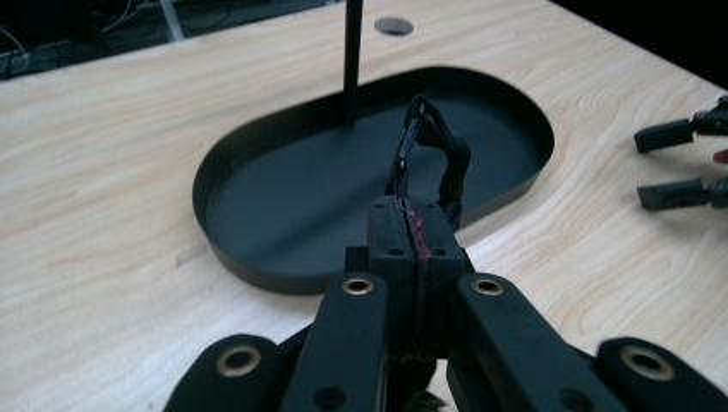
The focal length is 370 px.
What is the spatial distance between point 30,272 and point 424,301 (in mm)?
279

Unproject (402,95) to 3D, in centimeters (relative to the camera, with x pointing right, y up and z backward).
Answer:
(4.0, 10.8, -36.5)

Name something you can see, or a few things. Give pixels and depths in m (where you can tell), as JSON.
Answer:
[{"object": "thin upright post", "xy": [349, 59], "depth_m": 0.282}, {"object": "strap", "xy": [430, 150]}]

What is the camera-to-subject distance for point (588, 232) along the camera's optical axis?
0.286 metres

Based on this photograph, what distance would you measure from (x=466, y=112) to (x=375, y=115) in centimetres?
9.0

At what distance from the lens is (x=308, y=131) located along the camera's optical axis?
327mm

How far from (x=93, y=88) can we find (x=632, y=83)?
57.1 cm

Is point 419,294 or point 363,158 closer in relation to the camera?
point 419,294

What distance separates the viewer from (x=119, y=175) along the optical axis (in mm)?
292

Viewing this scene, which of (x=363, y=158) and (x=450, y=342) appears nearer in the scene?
(x=450, y=342)

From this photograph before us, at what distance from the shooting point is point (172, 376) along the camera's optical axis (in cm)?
20.7

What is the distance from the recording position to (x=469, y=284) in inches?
2.88

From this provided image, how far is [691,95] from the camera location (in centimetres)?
41.0

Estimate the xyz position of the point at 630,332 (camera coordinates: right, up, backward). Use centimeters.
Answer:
(17.4, -8.2, -23.9)

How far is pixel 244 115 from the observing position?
1.129ft

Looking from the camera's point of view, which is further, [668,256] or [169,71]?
[169,71]

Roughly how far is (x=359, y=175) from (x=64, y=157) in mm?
241

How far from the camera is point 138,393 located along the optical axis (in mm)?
201
